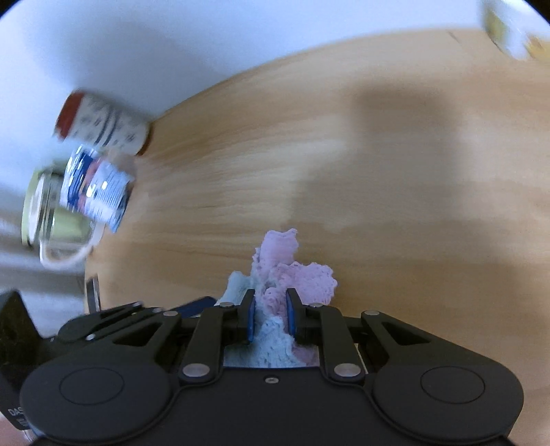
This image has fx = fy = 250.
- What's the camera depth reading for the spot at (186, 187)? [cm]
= 31.5
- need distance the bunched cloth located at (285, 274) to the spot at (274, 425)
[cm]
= 10.6
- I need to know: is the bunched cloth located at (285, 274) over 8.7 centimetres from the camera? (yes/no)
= yes
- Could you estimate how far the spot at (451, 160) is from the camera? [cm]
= 15.1
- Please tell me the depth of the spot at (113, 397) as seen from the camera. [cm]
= 4.2
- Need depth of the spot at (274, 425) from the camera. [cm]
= 4.1
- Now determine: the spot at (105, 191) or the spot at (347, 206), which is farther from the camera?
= spot at (105, 191)
